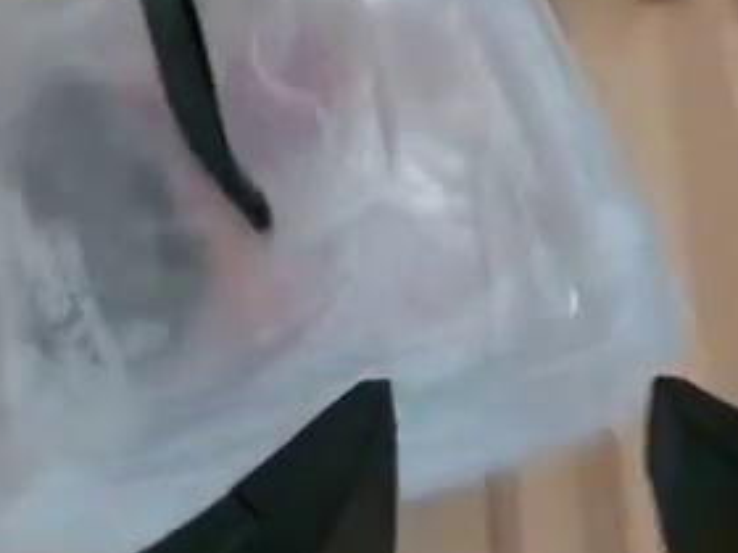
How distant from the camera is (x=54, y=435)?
1.136 feet

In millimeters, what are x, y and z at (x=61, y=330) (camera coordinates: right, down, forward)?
(-128, 23, 368)

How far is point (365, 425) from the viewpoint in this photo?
89 millimetres

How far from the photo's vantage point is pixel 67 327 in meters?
0.37

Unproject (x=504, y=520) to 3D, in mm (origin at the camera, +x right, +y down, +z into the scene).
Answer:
(55, 99, 340)

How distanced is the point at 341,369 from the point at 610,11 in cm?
27.4

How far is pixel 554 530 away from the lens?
1.112 ft

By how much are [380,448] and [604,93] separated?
1.314ft

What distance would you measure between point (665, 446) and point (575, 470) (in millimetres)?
270

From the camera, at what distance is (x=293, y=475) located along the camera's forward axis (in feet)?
0.26

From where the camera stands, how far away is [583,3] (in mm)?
482

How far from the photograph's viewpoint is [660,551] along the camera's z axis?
337 millimetres

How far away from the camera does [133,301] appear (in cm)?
37.3

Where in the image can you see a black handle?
[193,64]
